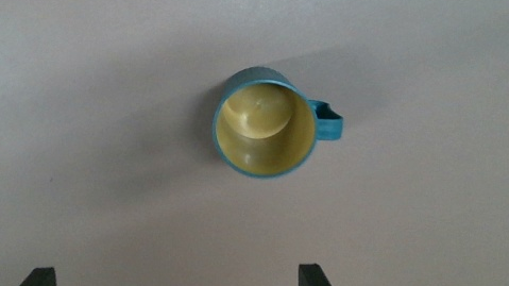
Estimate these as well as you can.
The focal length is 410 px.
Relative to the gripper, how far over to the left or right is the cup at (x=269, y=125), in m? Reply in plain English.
0.077 m right, more or less.

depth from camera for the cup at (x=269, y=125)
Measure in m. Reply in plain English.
0.418 m or so.

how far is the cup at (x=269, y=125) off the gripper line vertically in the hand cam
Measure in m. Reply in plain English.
The cup at (x=269, y=125) is 0.026 m up.

